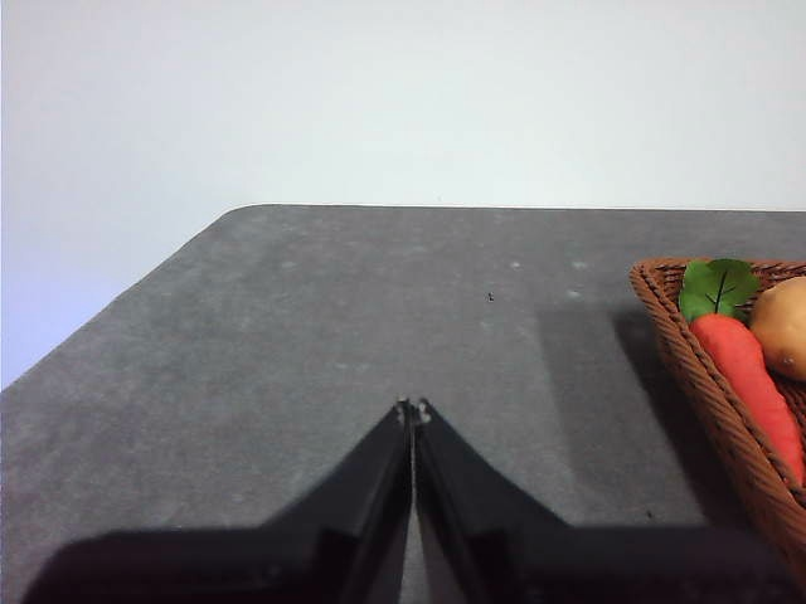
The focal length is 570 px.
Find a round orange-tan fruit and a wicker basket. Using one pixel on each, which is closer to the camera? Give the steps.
Round orange-tan fruit: at (778, 311), depth ≈ 36.2 cm
Wicker basket: at (773, 500), depth ≈ 22.1 cm
Depths: 22.1 < 36.2
Answer: wicker basket
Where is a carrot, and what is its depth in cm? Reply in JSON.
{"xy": [732, 345], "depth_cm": 35.1}
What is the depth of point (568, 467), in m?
0.321
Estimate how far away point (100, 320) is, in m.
0.481
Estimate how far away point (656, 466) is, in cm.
32.1
